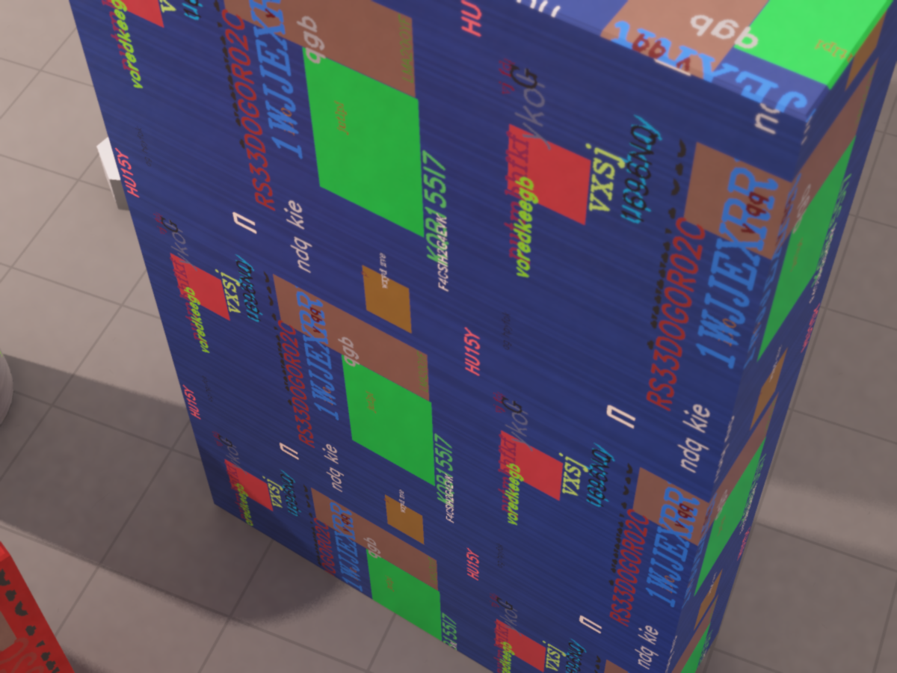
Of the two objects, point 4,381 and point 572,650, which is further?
point 4,381

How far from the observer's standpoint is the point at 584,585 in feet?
1.425

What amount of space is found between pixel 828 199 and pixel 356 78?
0.106 meters

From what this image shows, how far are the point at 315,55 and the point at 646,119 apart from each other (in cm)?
8.5

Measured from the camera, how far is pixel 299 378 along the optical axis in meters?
0.446

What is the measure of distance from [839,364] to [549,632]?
206 millimetres

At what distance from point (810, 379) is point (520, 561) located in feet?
0.683

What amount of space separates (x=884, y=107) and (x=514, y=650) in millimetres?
349

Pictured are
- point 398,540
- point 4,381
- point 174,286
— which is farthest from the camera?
point 4,381

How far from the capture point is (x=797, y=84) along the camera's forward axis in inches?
10.20

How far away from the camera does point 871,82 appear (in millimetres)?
294

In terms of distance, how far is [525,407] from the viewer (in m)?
0.380

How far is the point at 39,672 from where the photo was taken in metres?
0.398

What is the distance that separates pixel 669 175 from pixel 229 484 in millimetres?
303

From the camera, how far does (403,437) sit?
0.433 meters

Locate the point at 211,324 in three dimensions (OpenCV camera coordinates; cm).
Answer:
(-7.5, -0.4, 45.5)

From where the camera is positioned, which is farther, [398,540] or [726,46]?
[398,540]

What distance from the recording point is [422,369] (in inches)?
15.64

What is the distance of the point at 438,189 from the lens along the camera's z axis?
0.333 meters

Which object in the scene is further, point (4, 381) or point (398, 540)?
point (4, 381)

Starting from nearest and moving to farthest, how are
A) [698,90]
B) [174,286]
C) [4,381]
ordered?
[698,90] < [174,286] < [4,381]

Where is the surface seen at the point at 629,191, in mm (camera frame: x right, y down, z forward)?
(37, -30, 295)

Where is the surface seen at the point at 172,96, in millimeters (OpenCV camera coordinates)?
(-71, -62, 371)
